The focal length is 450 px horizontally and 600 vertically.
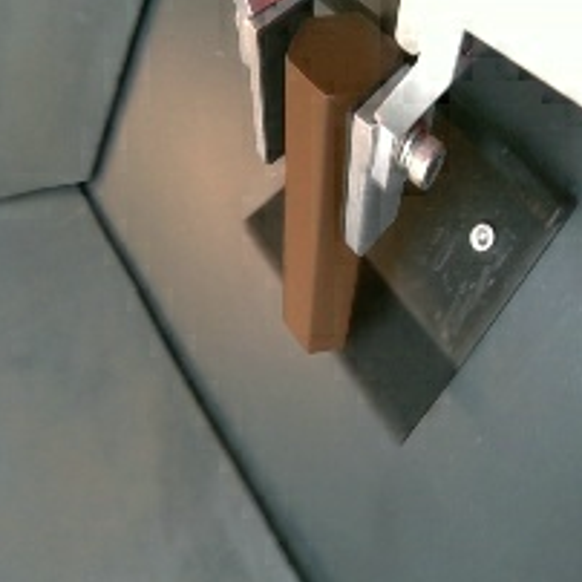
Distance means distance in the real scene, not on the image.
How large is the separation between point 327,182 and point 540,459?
15.3 centimetres

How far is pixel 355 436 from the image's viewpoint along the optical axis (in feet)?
0.87

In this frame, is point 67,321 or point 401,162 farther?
point 67,321

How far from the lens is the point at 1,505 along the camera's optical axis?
12.32 inches

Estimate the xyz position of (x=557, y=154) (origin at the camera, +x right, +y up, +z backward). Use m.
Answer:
(0.116, 0.045, -0.190)

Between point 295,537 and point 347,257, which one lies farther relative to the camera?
point 295,537

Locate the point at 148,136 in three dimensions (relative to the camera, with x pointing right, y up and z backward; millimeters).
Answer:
(-110, 89, -345)

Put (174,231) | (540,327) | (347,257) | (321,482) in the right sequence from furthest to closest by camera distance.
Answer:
(174,231)
(321,482)
(540,327)
(347,257)

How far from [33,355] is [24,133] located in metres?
0.14

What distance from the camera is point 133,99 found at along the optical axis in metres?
0.35

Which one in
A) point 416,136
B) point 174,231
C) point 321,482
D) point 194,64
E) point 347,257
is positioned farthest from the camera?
point 174,231

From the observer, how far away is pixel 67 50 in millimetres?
339

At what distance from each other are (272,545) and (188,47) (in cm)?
25.8

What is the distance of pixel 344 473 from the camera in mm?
272

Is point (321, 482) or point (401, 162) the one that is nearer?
point (401, 162)

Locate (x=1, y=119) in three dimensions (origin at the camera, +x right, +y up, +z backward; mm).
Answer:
(-234, 104, -363)

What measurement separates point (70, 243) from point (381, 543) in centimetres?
29.9

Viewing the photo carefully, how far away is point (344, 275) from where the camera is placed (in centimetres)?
16.4

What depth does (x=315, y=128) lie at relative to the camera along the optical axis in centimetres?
12.4

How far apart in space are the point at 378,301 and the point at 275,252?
5.8cm

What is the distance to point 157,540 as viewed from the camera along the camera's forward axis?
29.9 centimetres

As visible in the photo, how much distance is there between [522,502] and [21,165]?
0.41 metres

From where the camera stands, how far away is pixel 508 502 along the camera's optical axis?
0.22 m
